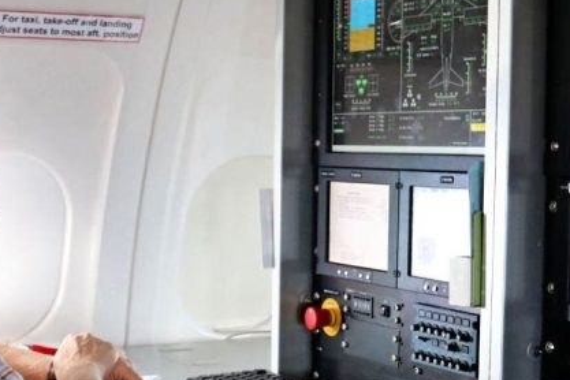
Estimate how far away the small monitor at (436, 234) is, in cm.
247.3
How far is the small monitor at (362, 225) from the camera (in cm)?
273.8
